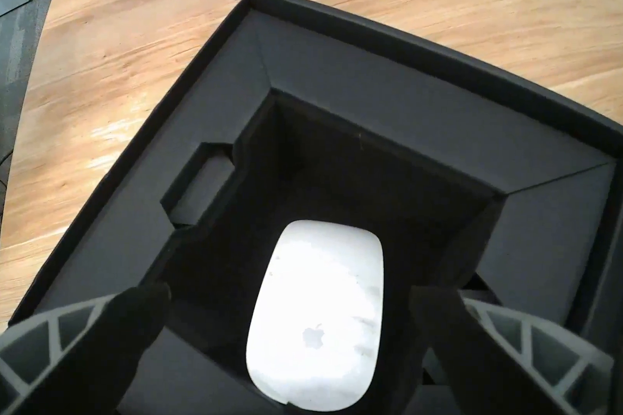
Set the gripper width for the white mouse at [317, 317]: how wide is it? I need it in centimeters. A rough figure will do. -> About 6cm.
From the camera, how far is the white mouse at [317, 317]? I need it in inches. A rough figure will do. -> About 6in.
